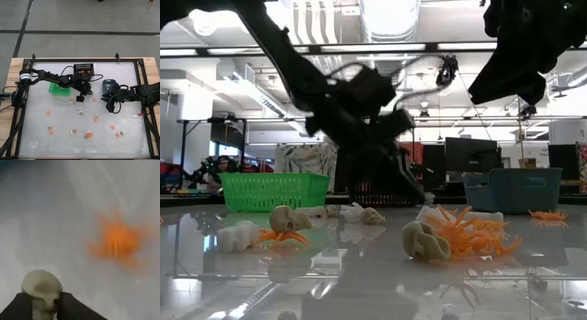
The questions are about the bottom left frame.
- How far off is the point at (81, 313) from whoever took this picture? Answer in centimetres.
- Around 8.7cm.
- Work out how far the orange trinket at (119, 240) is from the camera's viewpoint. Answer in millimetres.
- Looks like 140mm.
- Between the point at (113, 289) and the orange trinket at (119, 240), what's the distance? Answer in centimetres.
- roughly 2.5cm
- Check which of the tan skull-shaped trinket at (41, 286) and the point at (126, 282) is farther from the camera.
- The more distant is the point at (126, 282).
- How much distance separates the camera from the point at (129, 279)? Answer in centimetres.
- 13.1cm, roughly.
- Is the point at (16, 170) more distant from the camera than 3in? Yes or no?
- yes
